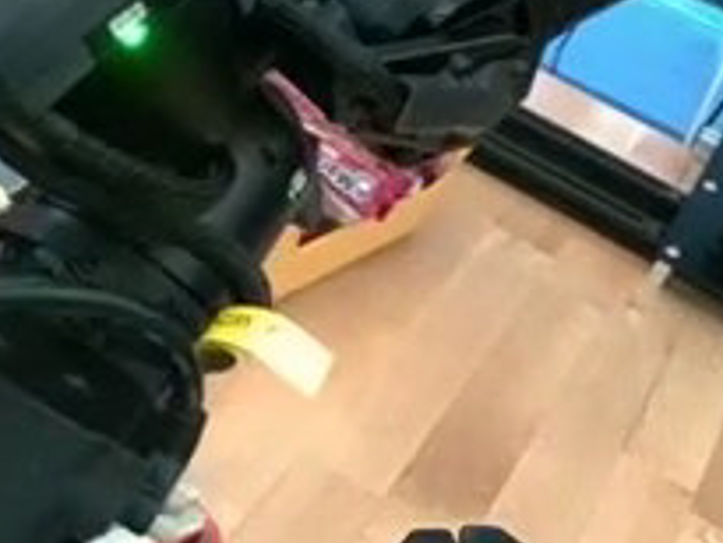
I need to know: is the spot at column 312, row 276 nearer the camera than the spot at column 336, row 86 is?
No
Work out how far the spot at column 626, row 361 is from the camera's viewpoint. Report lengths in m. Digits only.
0.714
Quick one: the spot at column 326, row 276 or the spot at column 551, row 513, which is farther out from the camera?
spot at column 326, row 276
